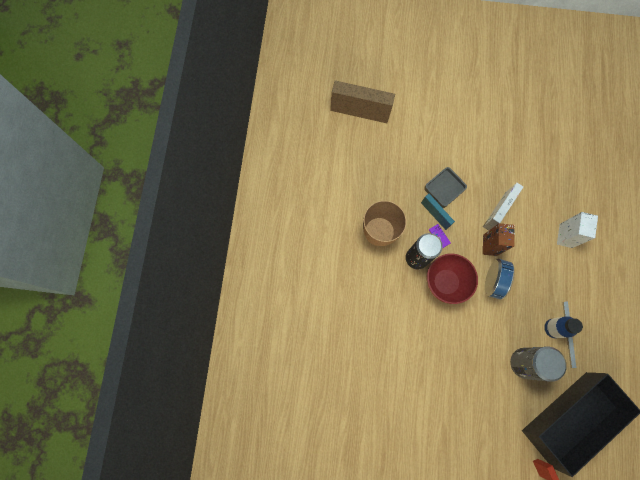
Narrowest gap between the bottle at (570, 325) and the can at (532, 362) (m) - 0.05 m
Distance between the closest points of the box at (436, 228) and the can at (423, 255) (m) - 0.03 m
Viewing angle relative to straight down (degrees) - 13°
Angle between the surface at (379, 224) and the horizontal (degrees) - 1°
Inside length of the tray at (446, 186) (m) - 0.07 m
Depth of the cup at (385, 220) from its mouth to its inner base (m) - 0.09 m
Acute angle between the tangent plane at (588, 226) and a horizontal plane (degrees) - 0°
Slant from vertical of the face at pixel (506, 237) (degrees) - 90°
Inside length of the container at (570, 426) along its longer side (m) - 0.19 m
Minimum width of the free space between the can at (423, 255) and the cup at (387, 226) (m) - 0.03 m
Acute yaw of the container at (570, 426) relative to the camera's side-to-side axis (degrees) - 38°
